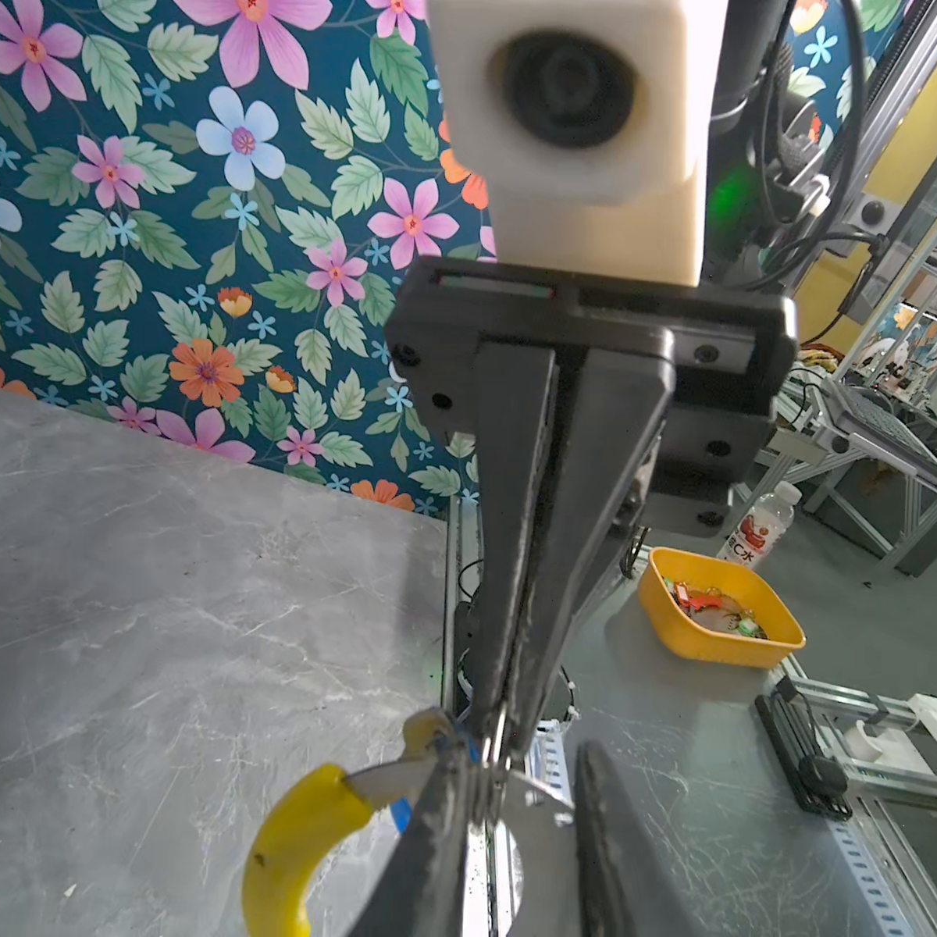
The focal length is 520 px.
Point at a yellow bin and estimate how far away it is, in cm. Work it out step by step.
Location: (705, 574)
Edges: (638, 595), (801, 629)
Size in pixels = sqrt((801 - 638)**2 + (629 - 595)**2) = 167 px
True size ~ 25.8 cm
Depth = focal length * true size / size in pixels = 520 * 25.8 / 167 = 80.3 cm
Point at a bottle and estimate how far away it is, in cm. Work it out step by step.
Location: (772, 512)
Edges: (734, 561), (795, 486)
Size in pixels = sqrt((795 - 734)**2 + (561 - 486)**2) = 97 px
True size ~ 15.7 cm
Depth = focal length * true size / size in pixels = 520 * 15.7 / 97 = 84.2 cm
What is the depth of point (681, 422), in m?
0.151
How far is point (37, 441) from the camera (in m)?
0.571
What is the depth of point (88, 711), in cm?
39.4
